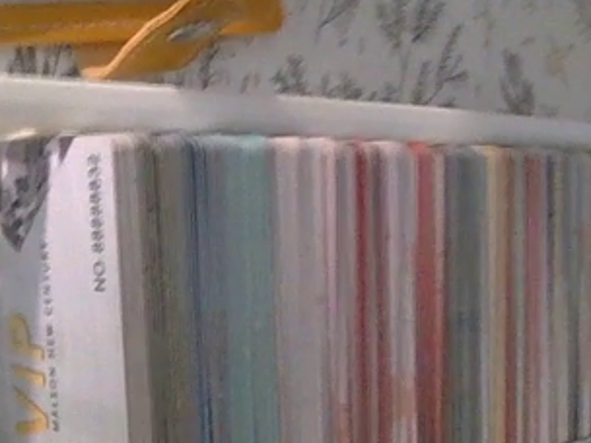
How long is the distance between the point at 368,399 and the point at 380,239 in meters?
0.036

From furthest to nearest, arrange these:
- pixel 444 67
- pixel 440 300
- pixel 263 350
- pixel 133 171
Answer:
pixel 444 67, pixel 440 300, pixel 263 350, pixel 133 171

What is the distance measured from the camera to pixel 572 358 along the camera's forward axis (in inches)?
9.03

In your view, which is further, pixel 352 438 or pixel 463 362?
pixel 463 362

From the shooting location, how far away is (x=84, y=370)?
138 millimetres

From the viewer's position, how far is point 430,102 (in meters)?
0.270

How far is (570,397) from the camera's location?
0.230 meters

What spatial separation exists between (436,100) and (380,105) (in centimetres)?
8.5

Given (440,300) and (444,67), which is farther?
(444,67)

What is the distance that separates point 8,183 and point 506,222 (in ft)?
0.410

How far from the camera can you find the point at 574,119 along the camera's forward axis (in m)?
0.329

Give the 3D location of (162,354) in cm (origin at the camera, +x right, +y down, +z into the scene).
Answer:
(-2.4, 2.4, 13.7)

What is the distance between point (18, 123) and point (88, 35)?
5.4 cm

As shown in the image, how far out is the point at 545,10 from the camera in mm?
311

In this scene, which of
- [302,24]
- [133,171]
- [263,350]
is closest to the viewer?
[133,171]

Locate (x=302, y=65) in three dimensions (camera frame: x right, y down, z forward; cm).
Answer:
(0.1, -4.7, 23.1)

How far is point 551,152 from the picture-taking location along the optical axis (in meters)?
0.219

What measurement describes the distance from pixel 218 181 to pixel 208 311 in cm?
2.5

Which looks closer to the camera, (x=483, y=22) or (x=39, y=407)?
(x=39, y=407)

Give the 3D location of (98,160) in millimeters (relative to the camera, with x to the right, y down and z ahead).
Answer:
(-35, -11, 131)

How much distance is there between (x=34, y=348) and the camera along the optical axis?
148mm

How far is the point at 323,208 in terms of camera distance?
6.37 inches

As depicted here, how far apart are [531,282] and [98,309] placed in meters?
0.126
